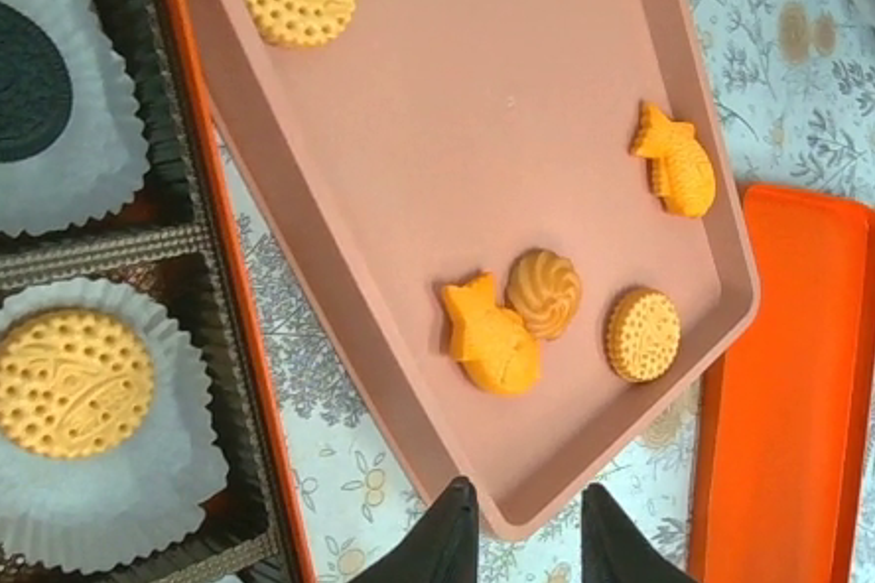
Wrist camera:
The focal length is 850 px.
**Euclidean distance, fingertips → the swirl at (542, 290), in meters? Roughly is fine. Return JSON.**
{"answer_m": 0.24}

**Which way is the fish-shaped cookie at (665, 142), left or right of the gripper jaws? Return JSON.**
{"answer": "right"}

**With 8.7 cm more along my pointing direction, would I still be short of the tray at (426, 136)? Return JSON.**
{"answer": true}

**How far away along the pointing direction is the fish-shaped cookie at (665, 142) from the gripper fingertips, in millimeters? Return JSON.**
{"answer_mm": 286}

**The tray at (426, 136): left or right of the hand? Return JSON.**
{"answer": "left"}

